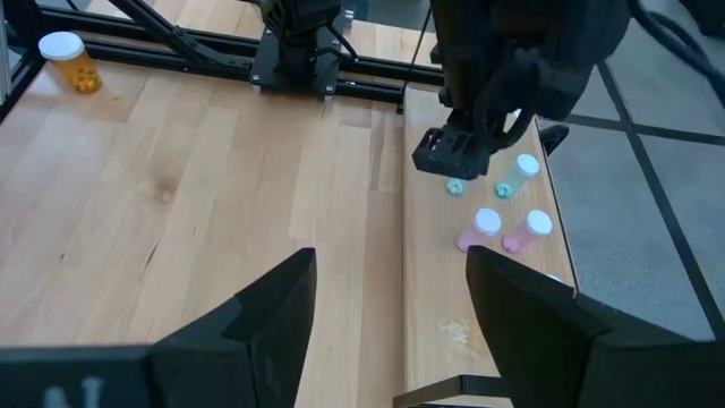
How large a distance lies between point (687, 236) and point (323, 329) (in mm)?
1866

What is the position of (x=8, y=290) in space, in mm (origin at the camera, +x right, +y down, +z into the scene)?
(-358, 91, 366)

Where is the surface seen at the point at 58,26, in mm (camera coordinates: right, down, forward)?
(-448, -257, 533)

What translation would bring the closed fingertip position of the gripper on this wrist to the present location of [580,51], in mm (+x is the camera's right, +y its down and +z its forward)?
(116, -105, 101)

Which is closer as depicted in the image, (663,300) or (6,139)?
(6,139)

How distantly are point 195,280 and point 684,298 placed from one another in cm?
178.0

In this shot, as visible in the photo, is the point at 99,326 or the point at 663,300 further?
the point at 663,300

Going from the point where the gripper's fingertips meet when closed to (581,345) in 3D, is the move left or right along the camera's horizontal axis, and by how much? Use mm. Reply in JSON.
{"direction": "right", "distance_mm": 26}

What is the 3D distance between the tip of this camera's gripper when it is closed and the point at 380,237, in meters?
0.349

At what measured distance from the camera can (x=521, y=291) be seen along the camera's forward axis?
7.8cm

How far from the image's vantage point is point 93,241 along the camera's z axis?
40.3 cm

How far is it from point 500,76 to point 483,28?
3.7cm

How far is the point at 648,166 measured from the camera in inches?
68.89

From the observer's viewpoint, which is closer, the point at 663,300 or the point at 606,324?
the point at 606,324

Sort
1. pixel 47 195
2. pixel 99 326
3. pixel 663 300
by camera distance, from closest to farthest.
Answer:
pixel 99 326 < pixel 47 195 < pixel 663 300

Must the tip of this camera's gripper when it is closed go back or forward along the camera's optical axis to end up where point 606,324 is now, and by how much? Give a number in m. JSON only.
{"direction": "back", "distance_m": 0.049}

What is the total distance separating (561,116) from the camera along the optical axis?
28.1cm

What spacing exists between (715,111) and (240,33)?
2651mm

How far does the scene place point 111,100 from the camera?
0.502 metres

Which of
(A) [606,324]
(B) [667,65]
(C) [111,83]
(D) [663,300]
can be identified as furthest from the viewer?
(B) [667,65]

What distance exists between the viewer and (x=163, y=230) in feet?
1.383

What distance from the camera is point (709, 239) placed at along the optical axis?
1573 mm

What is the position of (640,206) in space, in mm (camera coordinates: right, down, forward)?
(1241, 26, 1610)

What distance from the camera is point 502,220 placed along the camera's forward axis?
44.2cm

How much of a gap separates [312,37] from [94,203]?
1.117 ft

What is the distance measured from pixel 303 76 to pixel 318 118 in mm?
67

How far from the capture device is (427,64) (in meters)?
0.630
